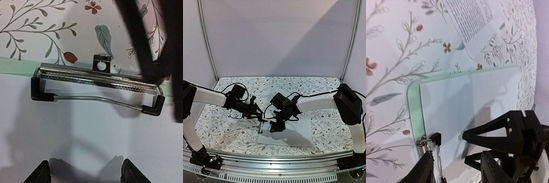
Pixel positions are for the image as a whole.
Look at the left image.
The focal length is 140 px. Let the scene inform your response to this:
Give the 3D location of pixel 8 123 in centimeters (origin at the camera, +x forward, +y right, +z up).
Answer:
(9.4, -6.3, -2.4)

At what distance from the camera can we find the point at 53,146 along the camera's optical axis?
3.76 inches

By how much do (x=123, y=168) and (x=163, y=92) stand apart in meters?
0.07

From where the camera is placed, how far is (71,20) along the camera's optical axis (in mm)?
112

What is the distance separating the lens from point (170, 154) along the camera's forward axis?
104 millimetres

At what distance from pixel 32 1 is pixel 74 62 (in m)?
0.08

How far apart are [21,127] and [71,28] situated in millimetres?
88

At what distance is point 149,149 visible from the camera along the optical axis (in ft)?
0.34

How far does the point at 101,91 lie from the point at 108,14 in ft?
0.23

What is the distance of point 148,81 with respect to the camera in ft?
0.30

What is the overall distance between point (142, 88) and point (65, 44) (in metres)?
0.07

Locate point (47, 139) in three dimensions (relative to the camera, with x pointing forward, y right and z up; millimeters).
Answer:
(96, -31, -35)

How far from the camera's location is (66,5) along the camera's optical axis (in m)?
0.11

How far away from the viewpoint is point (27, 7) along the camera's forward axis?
110 mm

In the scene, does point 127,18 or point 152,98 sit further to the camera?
point 152,98

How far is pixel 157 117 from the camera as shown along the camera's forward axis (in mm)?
107

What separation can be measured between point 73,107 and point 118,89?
0.117ft

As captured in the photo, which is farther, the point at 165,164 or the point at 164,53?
the point at 165,164

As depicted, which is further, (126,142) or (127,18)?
(126,142)

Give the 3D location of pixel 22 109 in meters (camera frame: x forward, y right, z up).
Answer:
(0.097, -0.051, -0.013)

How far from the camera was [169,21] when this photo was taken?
32mm
